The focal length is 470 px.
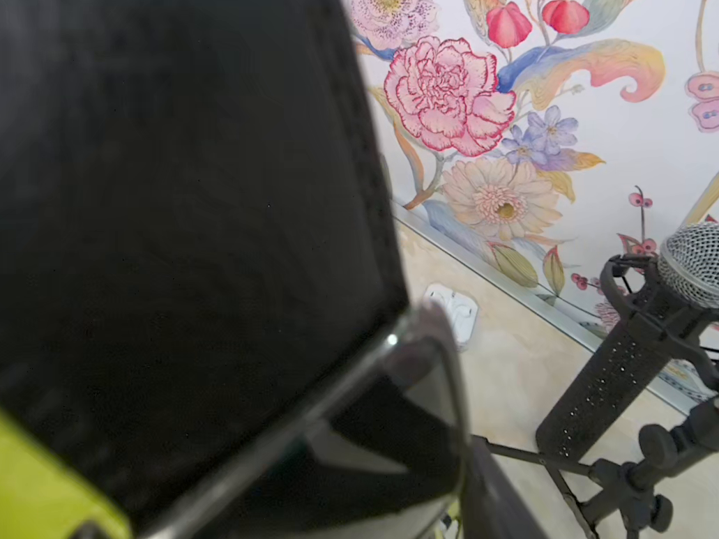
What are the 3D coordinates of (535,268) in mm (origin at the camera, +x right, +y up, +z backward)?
(204, 4, -548)

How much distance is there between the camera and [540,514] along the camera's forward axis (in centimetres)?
40.8

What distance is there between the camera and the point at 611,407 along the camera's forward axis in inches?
14.61

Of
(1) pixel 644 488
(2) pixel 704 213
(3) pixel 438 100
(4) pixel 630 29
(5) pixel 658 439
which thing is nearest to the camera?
(5) pixel 658 439

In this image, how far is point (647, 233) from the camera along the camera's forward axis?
447 millimetres

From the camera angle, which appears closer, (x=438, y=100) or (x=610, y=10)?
(x=610, y=10)

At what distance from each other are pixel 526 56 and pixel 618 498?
13.45 inches

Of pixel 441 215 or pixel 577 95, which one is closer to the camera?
pixel 577 95

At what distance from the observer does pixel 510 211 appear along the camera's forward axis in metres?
0.525

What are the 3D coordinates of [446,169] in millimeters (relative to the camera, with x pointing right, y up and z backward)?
(103, 114, -546)

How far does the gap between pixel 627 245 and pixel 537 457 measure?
216mm

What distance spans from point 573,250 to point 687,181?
128 mm

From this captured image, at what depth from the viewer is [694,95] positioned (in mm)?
361

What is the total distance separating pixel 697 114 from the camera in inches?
14.49

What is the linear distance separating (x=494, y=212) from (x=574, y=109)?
0.480 feet

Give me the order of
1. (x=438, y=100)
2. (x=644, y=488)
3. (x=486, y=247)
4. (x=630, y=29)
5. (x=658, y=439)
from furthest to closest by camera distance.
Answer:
1. (x=486, y=247)
2. (x=438, y=100)
3. (x=630, y=29)
4. (x=644, y=488)
5. (x=658, y=439)

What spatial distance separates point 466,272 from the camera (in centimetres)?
55.5

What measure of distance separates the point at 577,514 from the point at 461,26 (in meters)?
0.414

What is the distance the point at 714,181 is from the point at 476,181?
0.718ft

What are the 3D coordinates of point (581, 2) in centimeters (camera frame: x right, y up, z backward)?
(18.7, 21.0, -37.0)

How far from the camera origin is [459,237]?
593 millimetres

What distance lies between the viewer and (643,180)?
16.57 inches

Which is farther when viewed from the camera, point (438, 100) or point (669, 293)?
point (438, 100)
